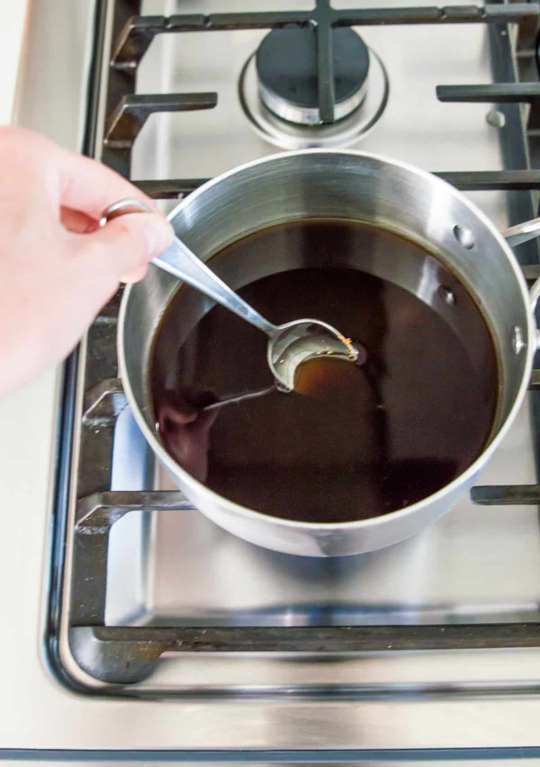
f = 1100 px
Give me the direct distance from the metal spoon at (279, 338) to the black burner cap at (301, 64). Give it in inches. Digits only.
5.7

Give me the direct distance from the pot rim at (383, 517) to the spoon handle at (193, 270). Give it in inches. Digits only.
5.8

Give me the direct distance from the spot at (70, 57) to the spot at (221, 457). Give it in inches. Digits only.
9.3

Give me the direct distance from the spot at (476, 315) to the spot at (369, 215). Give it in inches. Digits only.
2.9

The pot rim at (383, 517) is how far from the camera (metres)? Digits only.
0.426

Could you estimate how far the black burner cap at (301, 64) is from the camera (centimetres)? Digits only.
56.7

